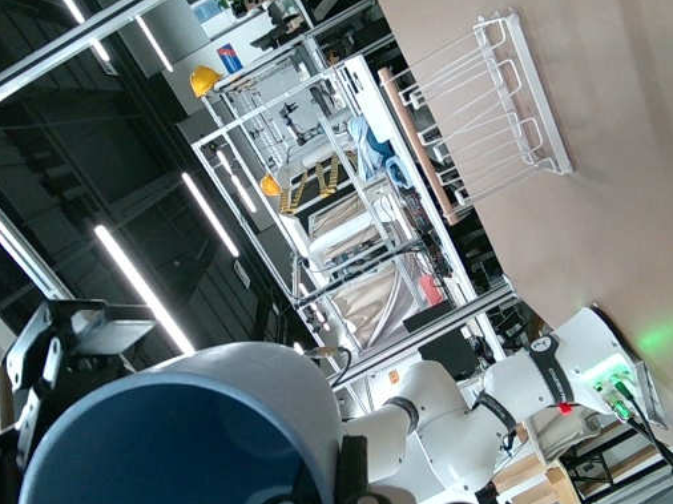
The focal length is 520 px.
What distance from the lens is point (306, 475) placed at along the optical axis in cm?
13.1

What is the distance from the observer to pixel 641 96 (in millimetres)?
476

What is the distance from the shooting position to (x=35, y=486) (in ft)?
0.437

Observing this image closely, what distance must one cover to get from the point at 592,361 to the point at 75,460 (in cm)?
85.8

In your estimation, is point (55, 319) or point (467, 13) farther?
point (467, 13)

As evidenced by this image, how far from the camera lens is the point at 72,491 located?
0.483ft

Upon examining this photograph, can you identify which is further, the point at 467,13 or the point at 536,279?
the point at 536,279

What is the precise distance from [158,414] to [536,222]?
0.927 m

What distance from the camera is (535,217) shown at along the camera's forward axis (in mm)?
973

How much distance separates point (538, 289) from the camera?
121.3cm

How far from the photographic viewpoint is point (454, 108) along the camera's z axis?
1.069 meters

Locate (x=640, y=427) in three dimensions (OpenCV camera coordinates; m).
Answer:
(0.530, 0.307, 0.846)

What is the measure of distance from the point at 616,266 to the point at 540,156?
7.84 inches

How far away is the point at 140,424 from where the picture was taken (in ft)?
0.565

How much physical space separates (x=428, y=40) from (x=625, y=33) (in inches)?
26.64

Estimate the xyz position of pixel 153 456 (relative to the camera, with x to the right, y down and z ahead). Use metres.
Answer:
(-0.063, 0.071, 0.179)

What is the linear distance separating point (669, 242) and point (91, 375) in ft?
1.890

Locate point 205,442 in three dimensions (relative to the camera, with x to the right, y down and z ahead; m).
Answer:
(-0.052, 0.076, 0.205)

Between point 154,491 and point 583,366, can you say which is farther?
point 583,366

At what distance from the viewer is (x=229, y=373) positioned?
0.436 feet

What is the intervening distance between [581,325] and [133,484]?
860 millimetres

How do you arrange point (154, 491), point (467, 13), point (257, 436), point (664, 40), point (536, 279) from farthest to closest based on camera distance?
point (536, 279) > point (467, 13) > point (664, 40) > point (257, 436) > point (154, 491)

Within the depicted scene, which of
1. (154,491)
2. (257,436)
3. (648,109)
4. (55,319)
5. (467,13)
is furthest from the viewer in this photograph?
(467,13)
